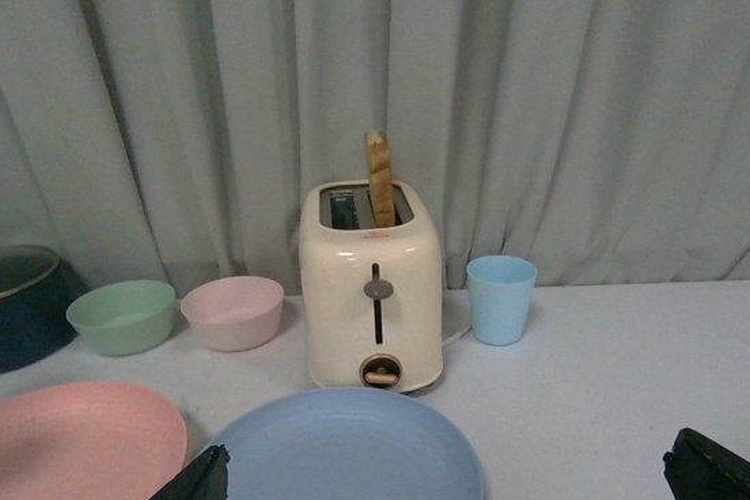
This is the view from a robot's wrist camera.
**would 40 centimeters of forward travel leave the gripper short of the blue plate near (349, 497)**
no

**Relative to the gripper, is the blue plate near (349, 497) on the left?**
yes

**What's the image-vertical offset of the blue plate near (349, 497) from the gripper's line in the wrist camera?**
down by 26.0 centimeters

